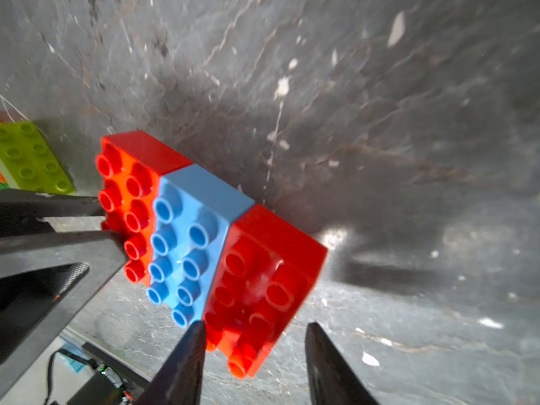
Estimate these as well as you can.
How far should the end effector advance along its axis to be level with the blue brick at (197, 204)? (in centimetres)
1.1 cm
Does the end effector have to travel left to line up with the blue brick at (197, 204)?
yes
Estimate how far the lime brick at (15, 145) sits to the left or right of the gripper tips. (in centimetres)
19.2 cm left
Determine the vertical component, in the gripper camera image, of the blue brick at (197, 204)'s offset from the gripper's pointing line. (in centimetres)
5.1 cm up
